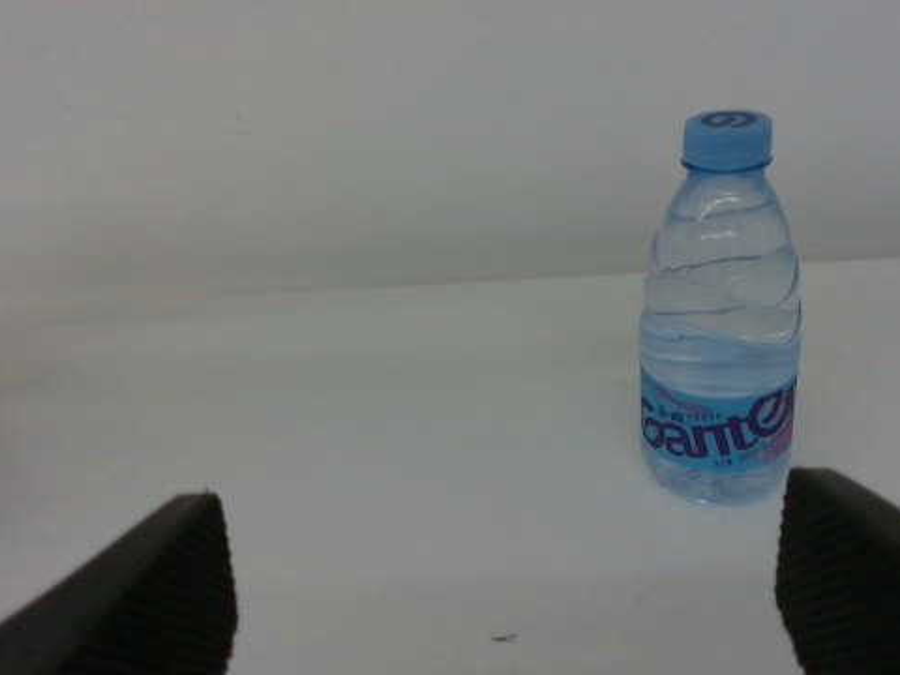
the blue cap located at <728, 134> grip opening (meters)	0.030
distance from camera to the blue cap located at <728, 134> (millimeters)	306
